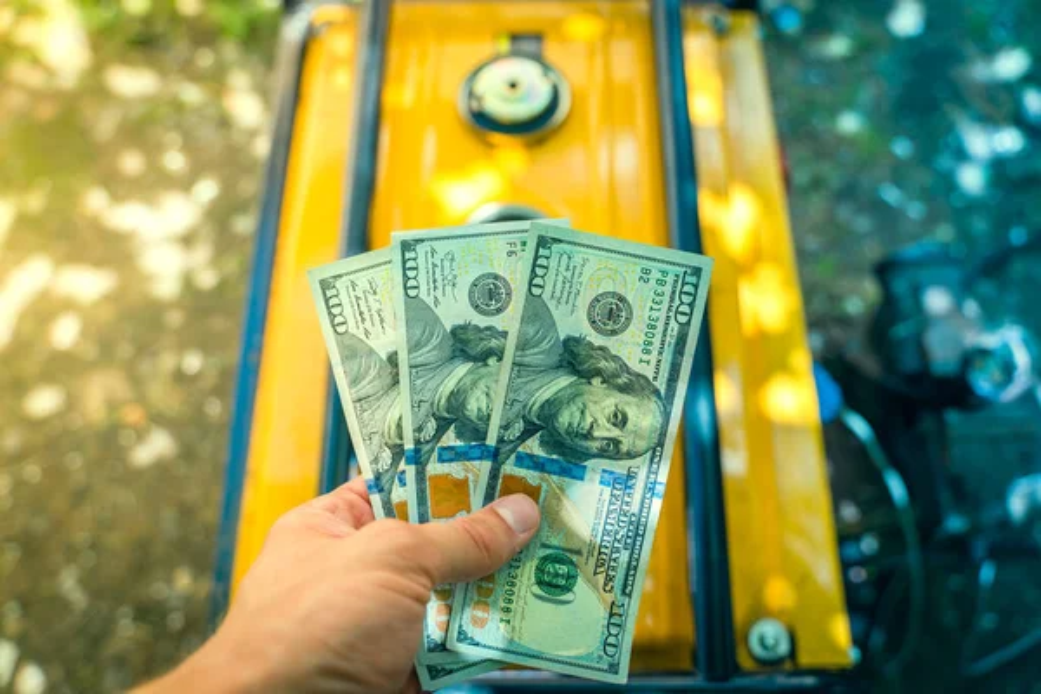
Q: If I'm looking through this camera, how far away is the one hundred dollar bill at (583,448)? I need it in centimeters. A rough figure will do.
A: Close to 31 centimeters.
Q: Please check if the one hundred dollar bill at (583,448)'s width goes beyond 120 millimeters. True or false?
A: False.
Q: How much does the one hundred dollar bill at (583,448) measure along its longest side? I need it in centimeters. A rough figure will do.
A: Roughly 15 centimeters.
